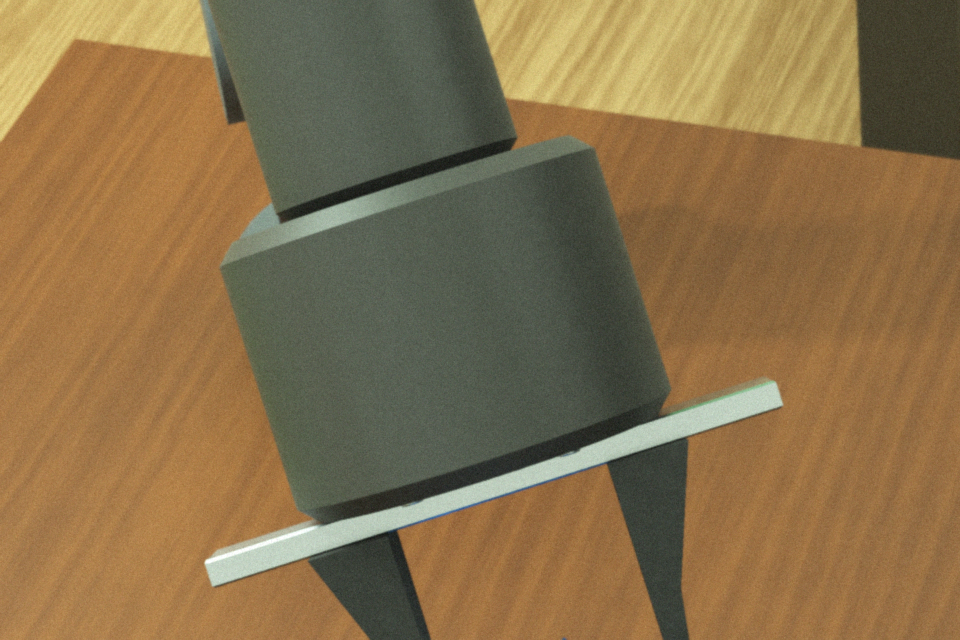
Input: How far is it from the spot at pixel (812, 582) over to the spot at pixel (731, 325) (m)? A rough figure will do. Leave out the unit.
Output: 0.13
Input: Is the camera more than 0.3 metres away from the spot at pixel (525, 470)? Yes or no?
Output: Yes.
Input: From the camera, how far is the spot at pixel (634, 156) (m)? A rough figure will do. Leave out the unit.
Output: 1.20
Input: Between the spot at pixel (634, 156) and the spot at pixel (374, 96), how far is it (m)? A rough figure will do. Leave out the unit.
Output: 0.56
Input: Find the depth of the spot at pixel (948, 527). Measure in m. A rough figure will do. Leave out the unit.
Output: 1.04
Input: What's the camera's distance to the spot at pixel (812, 582) (m)? A rough figure will do. Leave out the unit.
Output: 1.03
Input: Which would the camera see as farther away: the spot at pixel (374, 96) or the spot at pixel (731, 325)?
Output: spot at pixel (731, 325)
Input: What's the camera depth reading for the spot at pixel (327, 456) (m)? A rough figure will do. Leave out the unit.
Output: 0.64
